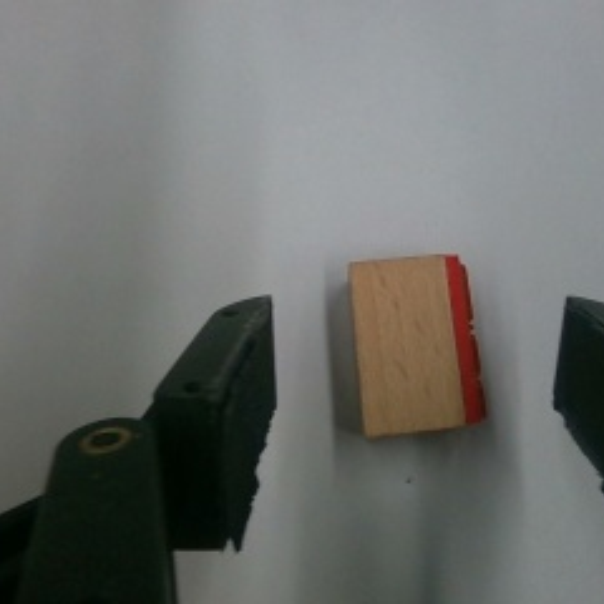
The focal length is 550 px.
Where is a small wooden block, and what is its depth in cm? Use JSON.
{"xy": [411, 313], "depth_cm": 11.2}
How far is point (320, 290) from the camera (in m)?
0.129
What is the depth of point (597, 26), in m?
0.148
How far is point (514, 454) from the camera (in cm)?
12.2
